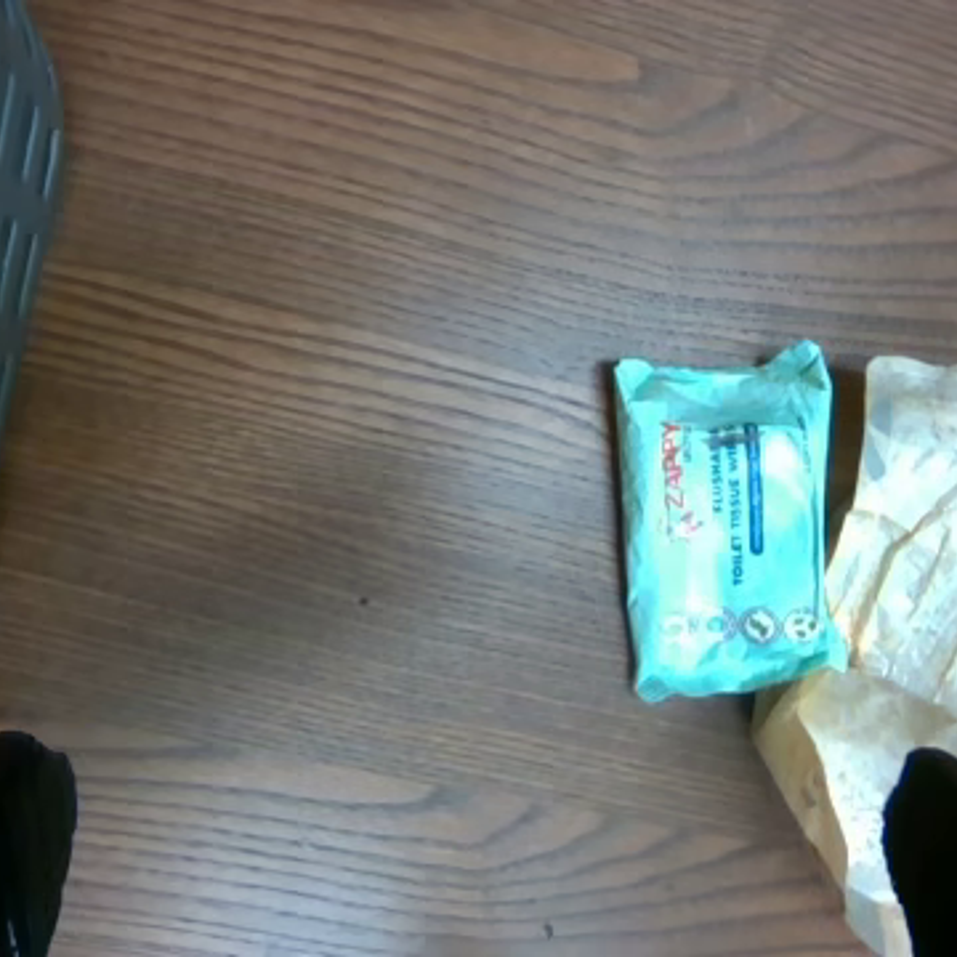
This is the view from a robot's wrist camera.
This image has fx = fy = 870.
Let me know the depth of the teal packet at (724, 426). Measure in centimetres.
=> About 30.6 centimetres.
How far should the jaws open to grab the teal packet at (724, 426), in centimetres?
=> Close to 6.9 centimetres.
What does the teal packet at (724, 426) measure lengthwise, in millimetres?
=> I make the teal packet at (724, 426) about 119 millimetres.
